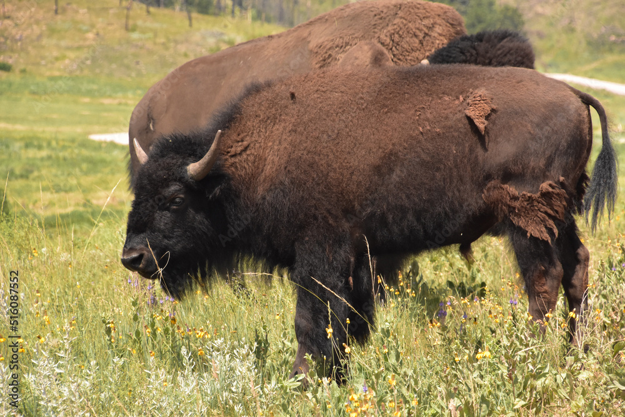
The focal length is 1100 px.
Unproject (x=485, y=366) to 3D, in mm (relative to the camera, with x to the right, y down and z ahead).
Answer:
(998, 907, 6328)

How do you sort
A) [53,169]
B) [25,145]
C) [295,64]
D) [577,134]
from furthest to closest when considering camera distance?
1. [25,145]
2. [53,169]
3. [295,64]
4. [577,134]

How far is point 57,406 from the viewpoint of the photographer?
5.57m

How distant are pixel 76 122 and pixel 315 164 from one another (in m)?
48.0

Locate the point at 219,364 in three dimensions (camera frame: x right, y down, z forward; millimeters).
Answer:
(-533, 894, 6312)

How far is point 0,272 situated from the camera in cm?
943

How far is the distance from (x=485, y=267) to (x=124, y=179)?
17.6 m

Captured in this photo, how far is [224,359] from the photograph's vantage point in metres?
6.41

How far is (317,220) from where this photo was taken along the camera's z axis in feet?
24.3

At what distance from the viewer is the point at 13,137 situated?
130ft

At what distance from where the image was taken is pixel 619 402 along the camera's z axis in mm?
5934

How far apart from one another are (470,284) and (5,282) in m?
4.34

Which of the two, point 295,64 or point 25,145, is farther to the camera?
point 25,145

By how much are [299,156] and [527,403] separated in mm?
2627

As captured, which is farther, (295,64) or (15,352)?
(295,64)

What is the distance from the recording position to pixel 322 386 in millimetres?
6660

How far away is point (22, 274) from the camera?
10414 mm

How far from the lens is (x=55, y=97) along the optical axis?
234 ft

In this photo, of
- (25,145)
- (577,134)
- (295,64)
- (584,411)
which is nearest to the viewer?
(584,411)

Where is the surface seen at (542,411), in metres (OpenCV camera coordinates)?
(1.23, 1.09, 5.91)

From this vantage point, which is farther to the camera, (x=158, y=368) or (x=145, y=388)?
(x=158, y=368)

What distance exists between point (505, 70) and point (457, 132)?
2.37 feet

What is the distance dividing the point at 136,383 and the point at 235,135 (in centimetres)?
225
